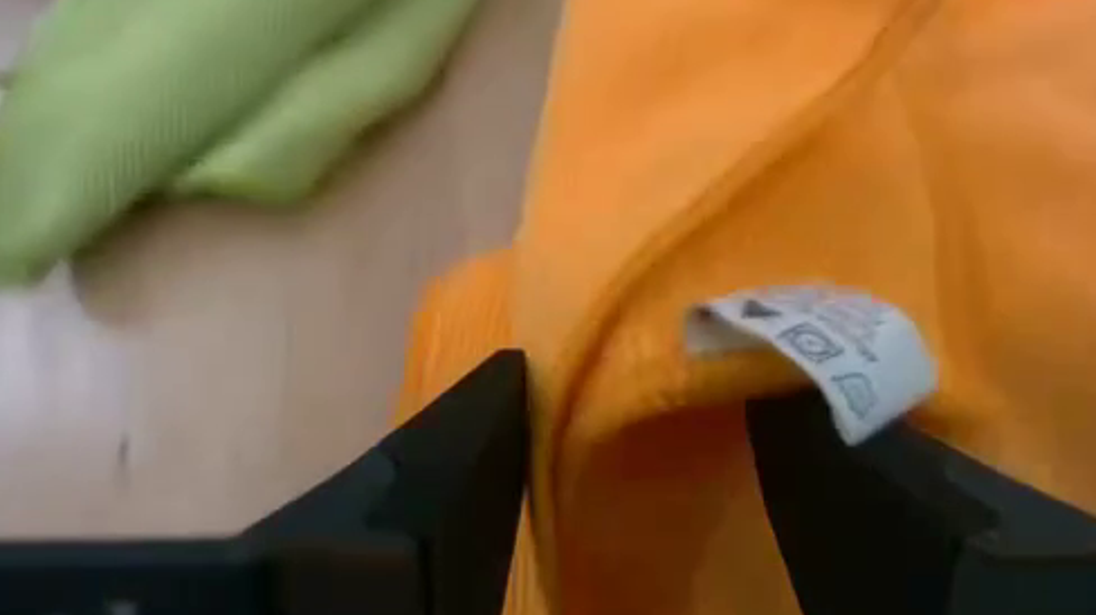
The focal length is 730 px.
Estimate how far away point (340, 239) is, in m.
0.19
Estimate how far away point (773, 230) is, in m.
0.11
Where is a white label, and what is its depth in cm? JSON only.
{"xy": [820, 349], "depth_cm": 8.1}
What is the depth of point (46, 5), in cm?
27.6
